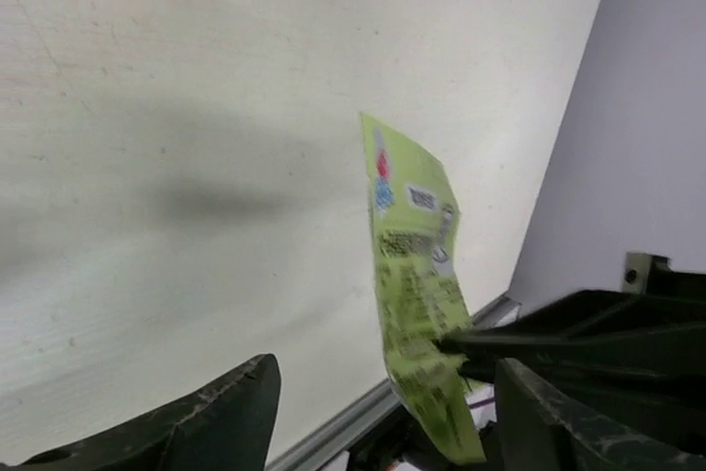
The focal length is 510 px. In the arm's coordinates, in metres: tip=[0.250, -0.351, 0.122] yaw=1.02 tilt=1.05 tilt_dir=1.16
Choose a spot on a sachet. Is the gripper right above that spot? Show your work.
Sachet: pixel (418, 295)
Going straight down, the gripper lands at: (383, 367)
Gap right in the picture ≈ 0.023 m
Gap up in the picture ≈ 0.010 m
Picture right, in the arm's axes = (cos(yaw), sin(yaw)) = (cos(1.02), sin(1.02)) = (0.523, 0.852)
Picture up, in the arm's axes = (-sin(yaw), cos(yaw)) = (-0.852, 0.523)
Move = gap right · picture right + gap up · picture up = 0.023 · (0.523, 0.852) + 0.010 · (-0.852, 0.523) = (0.004, 0.025) m
Goal = tip + move = (0.250, -0.351) + (0.004, 0.025) = (0.254, -0.326) m
Length of the move = √(0.004² + 0.025²) = 0.025 m
Lined up (within 0.02 m)? 0.025 ≥ 0.02, so no
